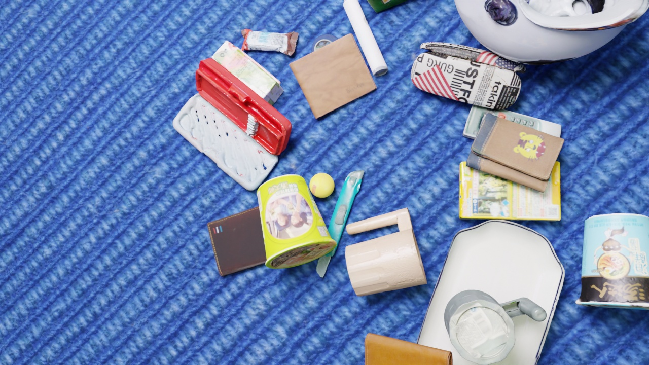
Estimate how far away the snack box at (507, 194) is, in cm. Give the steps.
Edges: (458, 190), (560, 191)
Actual size: about 15.2 cm
Size in the image = sqrt((560 - 458)^2 + (191 - 190)^2) = 102 px
Focal length: about 470 px
Distance = focal length * actual size / size in the image = 470 * 15.2 / 102 = 70.0 cm
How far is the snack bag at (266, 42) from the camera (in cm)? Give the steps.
Edges: (241, 34), (298, 38)
Actual size: about 9.8 cm
Size in the image = sqrt((298 - 241)^2 + (38 - 34)^2) = 57 px
Distance = focal length * actual size / size in the image = 470 * 9.8 / 57 = 80.8 cm
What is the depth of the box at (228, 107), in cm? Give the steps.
Edges: (195, 74), (286, 147)
Actual size: about 19.8 cm
Size in the image = sqrt((286 - 195)^2 + (147 - 74)^2) = 117 px
Distance = focal length * actual size / size in the image = 470 * 19.8 / 117 = 79.5 cm
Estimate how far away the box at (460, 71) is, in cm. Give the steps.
Edges: (414, 60), (521, 88)
Actual size: about 17.0 cm
Size in the image = sqrt((521 - 414)^2 + (88 - 60)^2) = 111 px
Distance = focal length * actual size / size in the image = 470 * 17.0 / 111 = 72.0 cm
